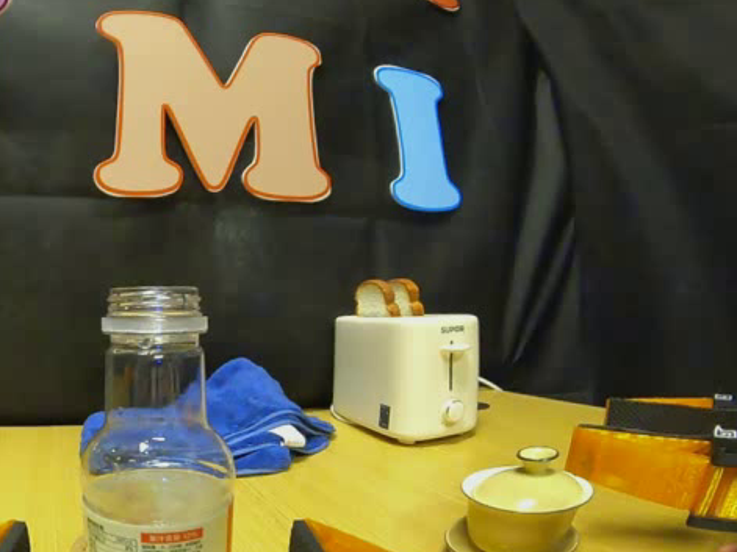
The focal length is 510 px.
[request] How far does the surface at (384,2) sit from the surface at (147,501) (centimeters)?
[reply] Roughly 98.1 cm
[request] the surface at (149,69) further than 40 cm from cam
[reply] Yes
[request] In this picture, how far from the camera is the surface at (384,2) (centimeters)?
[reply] Roughly 83.8 cm
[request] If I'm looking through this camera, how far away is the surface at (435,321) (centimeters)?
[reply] Roughly 56.0 cm
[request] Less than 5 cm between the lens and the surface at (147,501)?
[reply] No
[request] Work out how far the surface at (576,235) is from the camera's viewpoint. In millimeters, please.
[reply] Roughly 1045 mm
